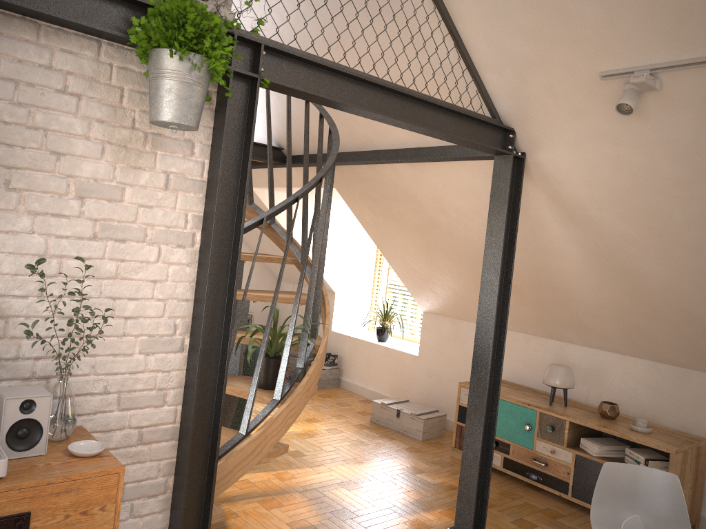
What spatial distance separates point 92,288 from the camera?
2.22 m

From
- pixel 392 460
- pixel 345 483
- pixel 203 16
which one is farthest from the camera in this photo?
pixel 392 460

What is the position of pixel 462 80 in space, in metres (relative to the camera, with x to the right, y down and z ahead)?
(0.64, -0.93, 3.60)

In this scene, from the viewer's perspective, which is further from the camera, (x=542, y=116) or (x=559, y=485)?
(x=559, y=485)

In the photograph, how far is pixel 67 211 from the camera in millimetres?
2147

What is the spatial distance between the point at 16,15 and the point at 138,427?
5.03 feet

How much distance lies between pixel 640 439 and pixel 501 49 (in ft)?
8.88

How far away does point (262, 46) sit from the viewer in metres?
2.50

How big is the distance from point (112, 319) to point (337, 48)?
2.50 metres

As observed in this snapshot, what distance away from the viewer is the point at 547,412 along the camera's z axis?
4.56 metres

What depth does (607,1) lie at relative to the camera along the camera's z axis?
8.95ft

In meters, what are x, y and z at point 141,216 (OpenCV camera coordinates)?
(-0.80, -0.08, 2.32)

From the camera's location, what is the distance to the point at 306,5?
3.92 metres

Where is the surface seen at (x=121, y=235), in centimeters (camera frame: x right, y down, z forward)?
(-86, -1, 227)

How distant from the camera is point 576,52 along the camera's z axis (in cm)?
301

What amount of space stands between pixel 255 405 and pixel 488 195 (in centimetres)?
329

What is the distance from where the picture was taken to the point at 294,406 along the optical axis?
3.09 meters

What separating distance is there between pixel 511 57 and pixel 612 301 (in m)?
2.03

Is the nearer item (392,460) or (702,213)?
(702,213)

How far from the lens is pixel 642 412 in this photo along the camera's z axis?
4.61 metres

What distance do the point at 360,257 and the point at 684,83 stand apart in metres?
5.19

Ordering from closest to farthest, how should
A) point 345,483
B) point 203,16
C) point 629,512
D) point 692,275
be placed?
1. point 203,16
2. point 629,512
3. point 692,275
4. point 345,483

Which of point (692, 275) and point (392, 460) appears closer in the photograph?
point (692, 275)
